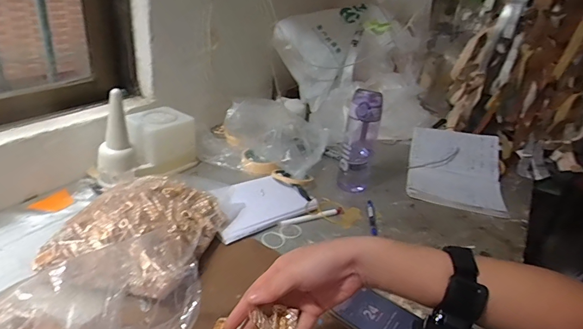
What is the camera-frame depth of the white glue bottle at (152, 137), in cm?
80.5
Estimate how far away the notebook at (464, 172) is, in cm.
95.1
